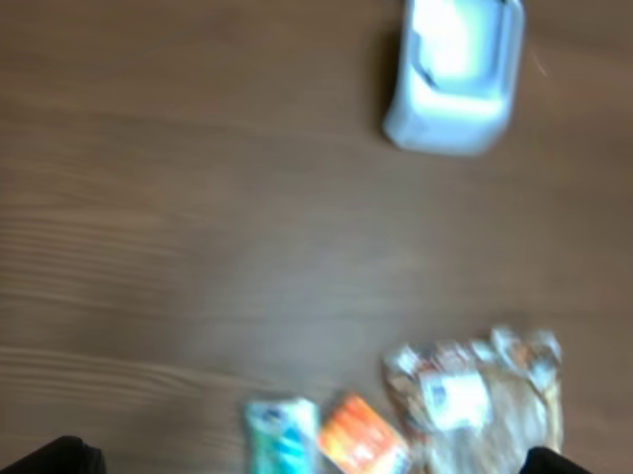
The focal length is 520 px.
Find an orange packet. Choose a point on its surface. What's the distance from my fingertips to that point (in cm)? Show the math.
Where the fingertips would meet: at (300, 467), depth ≈ 9.5 cm
Orange packet: at (361, 443), depth ≈ 40.5 cm
Forward = object depth - fingertip depth = 40.5 - 9.5 = 31.0 cm
Right of the fingertips ≈ 4.5 cm
Down from the fingertips ≈ 9.0 cm
Total distance = √(forward² + right² + down²) = √(31.0² + 4.5² + 9.0²) = 32.6 cm
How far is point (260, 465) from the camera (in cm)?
39.1
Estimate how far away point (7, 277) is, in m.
0.40
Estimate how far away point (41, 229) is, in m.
0.41
